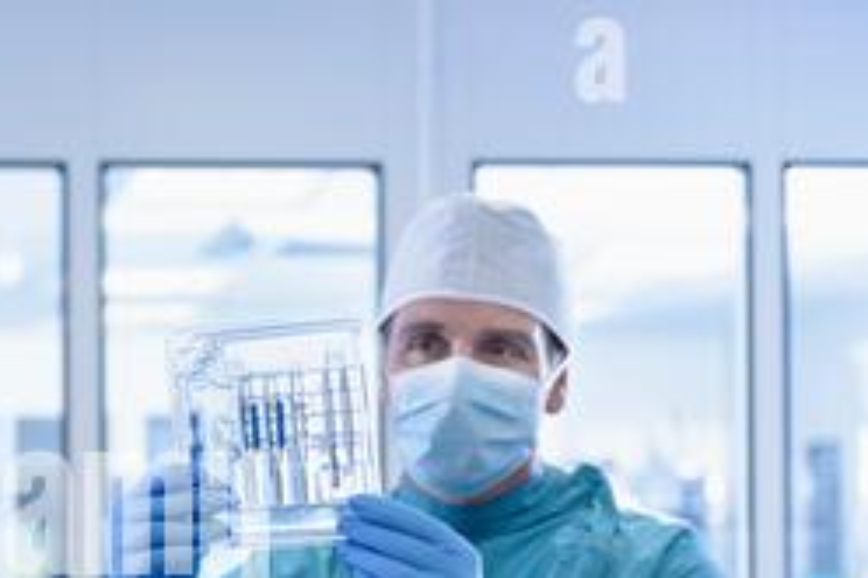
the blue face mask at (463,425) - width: 0.15 m.
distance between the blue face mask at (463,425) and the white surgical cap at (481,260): 0.18 m.
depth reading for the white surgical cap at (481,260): 2.78 m.
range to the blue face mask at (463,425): 2.74 m.
